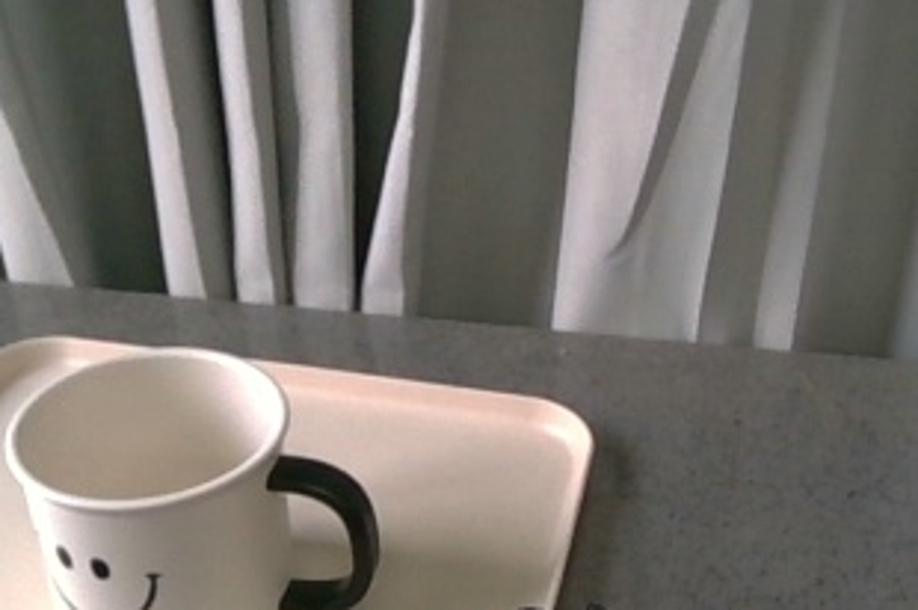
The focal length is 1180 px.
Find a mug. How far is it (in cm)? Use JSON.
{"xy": [149, 460], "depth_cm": 45.4}
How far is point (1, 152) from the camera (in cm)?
63.5
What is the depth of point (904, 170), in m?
0.573
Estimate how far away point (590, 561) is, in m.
0.478
